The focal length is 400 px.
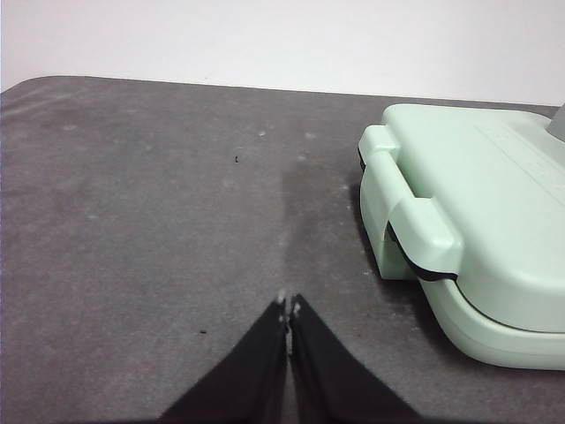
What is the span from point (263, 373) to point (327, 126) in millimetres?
507

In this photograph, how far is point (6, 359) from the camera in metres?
0.22

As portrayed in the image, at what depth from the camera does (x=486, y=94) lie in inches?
28.24

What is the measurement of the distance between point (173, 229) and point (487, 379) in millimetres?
250

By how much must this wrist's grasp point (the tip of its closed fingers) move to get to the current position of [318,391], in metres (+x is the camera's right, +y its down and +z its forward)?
(0.004, 0.003, -0.050)

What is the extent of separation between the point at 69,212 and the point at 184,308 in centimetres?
15.4

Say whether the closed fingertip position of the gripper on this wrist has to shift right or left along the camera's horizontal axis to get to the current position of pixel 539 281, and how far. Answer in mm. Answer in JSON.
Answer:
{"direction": "right", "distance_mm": 114}

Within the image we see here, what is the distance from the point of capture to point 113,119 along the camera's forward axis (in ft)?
1.69

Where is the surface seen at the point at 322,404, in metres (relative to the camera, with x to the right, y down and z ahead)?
(0.006, 0.033, 0.069)

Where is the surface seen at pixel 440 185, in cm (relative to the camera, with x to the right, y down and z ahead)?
(9.6, -1.7, 25.6)

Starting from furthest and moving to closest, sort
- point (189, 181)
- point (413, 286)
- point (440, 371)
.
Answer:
point (189, 181) → point (413, 286) → point (440, 371)

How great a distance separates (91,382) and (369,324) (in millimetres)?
168

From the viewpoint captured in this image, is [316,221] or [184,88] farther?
[184,88]

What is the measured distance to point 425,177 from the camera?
271 mm

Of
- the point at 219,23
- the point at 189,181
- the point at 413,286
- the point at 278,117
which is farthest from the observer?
the point at 219,23

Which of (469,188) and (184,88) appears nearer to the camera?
(469,188)

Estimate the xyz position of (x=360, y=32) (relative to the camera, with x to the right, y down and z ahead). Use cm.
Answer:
(11.4, -28.7, 64.2)

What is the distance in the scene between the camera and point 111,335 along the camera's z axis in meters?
0.24

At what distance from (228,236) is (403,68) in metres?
0.50

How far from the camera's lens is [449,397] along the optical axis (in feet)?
0.74

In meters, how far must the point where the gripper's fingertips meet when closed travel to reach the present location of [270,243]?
0.21

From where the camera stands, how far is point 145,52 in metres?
0.63

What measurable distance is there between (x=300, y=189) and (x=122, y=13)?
1.383 ft

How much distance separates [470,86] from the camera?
2.319ft

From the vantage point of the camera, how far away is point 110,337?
24.2 centimetres

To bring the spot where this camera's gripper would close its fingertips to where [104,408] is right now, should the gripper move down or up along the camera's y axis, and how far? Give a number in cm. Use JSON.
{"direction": "down", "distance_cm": 7.1}

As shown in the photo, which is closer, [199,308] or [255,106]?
[199,308]
